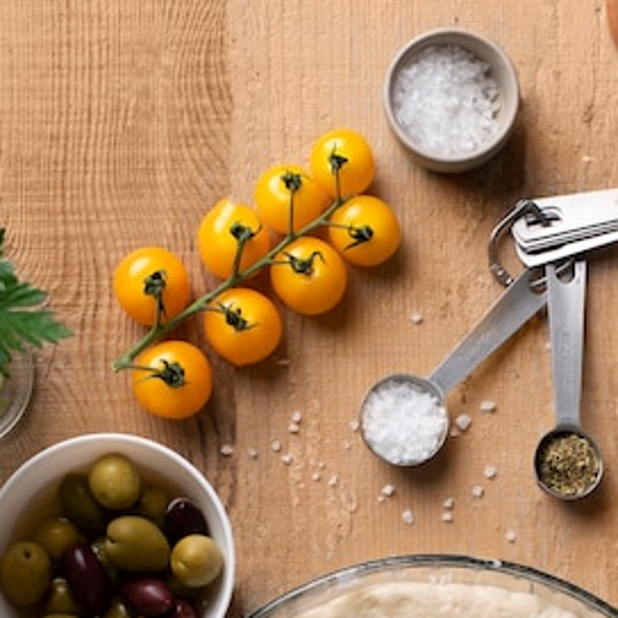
The Euclidean distance from the measuring spoon set near (564,298) to the measuring spoon with ground spice near (566,348) measures 2.1 cm.
The Euclidean distance from pixel (214,432) to the white ceramic bowl of olives near (105,564) measures 7.8 cm.
The Euclidean distance from pixel (610,353) to pixel (571,344) measures 1.9 cm.
The measuring spoon with ground spice near (566,348) is at a depth of 93.4 cm.
Along the camera's viewing axis, the measuring spoon set is 93.6 cm out.
The range from the camera to the white ceramic bowl of olives near (105,564) is 90.3 cm.
